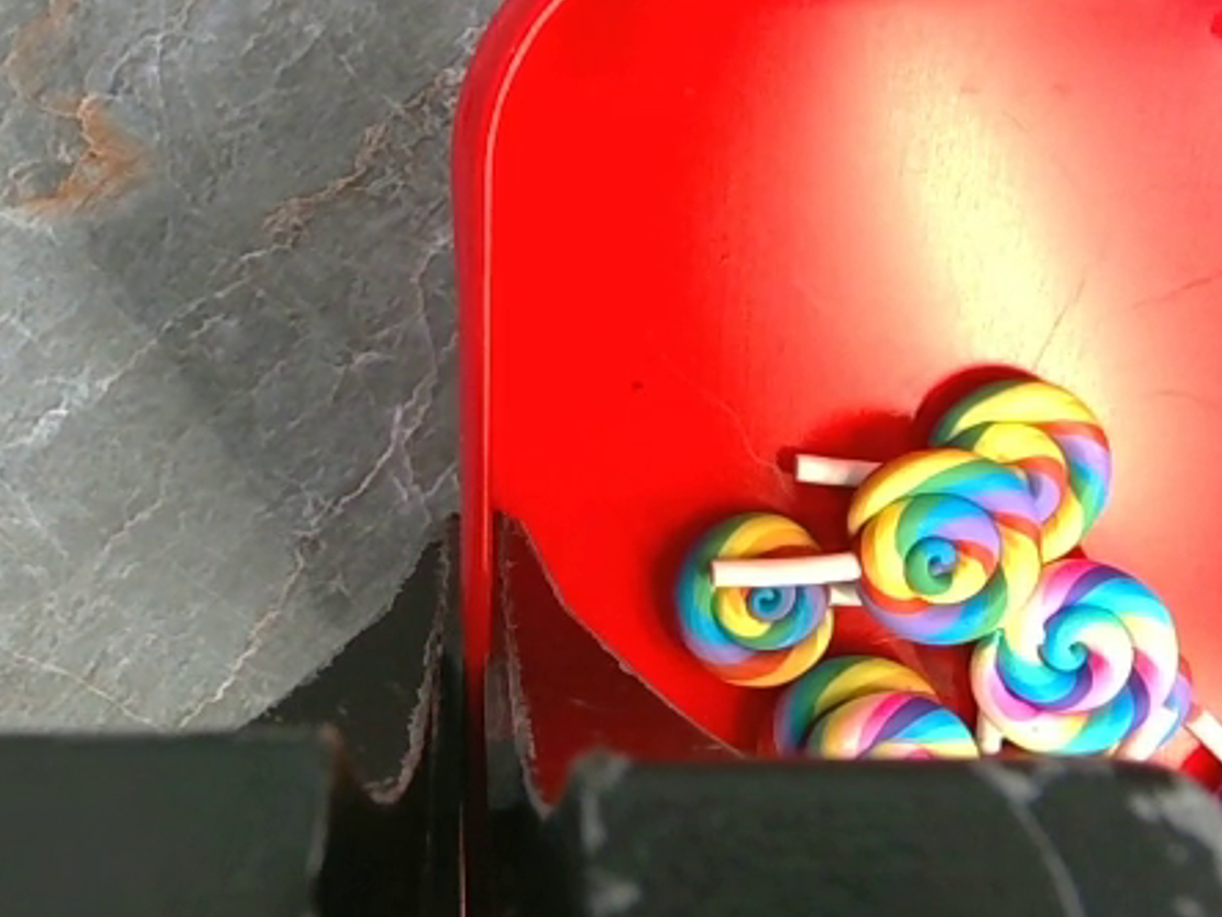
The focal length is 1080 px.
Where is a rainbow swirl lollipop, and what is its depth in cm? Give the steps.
Location: (755, 634)
Edges: (724, 521), (778, 680)
Size in the image = √((778 − 724)² + (680 − 521)²) = 168 px
Actual size ≈ 2.4 cm
Distance from the camera = focal length × actual size / size in the image = 1080 × 2.4 / 168 = 15.4 cm
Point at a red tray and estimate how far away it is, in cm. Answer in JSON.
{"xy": [802, 158], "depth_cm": 13.7}
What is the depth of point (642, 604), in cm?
15.3
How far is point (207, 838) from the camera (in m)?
0.033
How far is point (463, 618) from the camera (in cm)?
10.7
